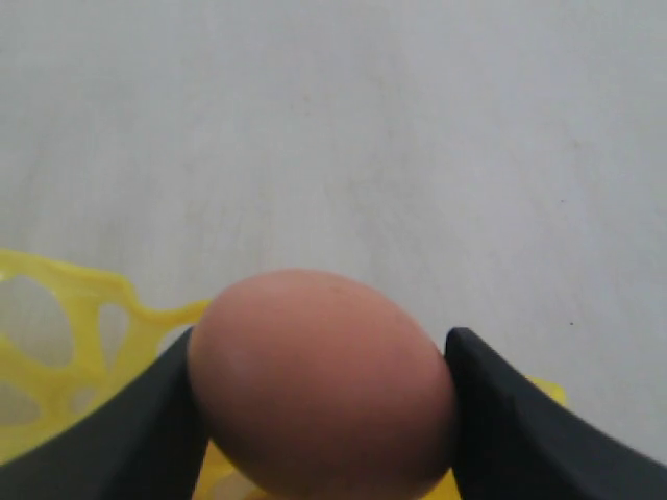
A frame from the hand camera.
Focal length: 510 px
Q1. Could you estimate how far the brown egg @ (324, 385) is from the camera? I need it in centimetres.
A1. about 9.3cm

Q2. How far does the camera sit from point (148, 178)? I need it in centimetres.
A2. about 22.4cm

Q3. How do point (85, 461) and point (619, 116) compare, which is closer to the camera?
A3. point (85, 461)

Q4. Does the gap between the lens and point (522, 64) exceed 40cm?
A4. no

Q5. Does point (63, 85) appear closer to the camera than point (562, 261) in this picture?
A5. no

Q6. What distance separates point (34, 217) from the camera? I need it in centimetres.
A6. about 21.1cm

